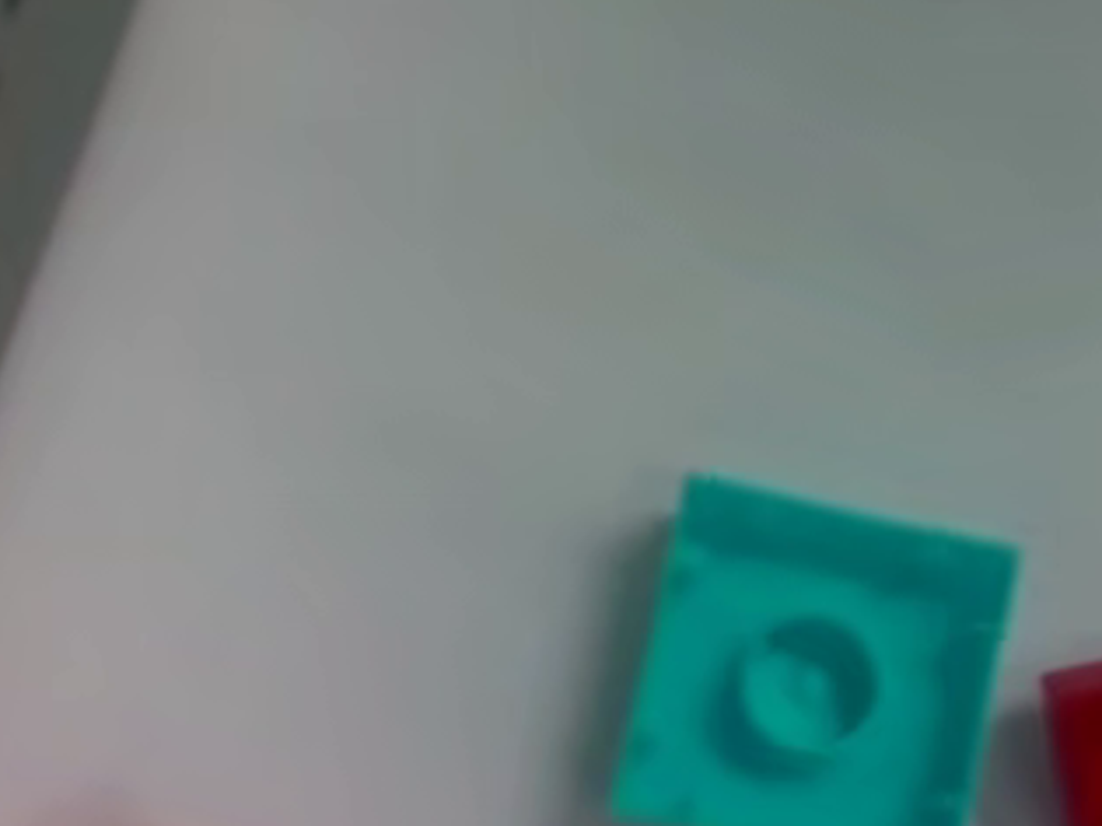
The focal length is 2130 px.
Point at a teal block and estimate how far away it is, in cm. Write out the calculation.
Location: (823, 649)
Edges: (649, 644), (983, 722)
Apparent span = √((983 − 649)² + (722 − 644)²) = 343 px
Actual span ≈ 3.1 cm
Distance = focal length × actual span / apparent span = 2130 × 3.1 / 343 = 19.3 cm
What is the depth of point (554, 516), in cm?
20.3
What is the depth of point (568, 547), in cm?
20.2
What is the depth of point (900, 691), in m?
0.193
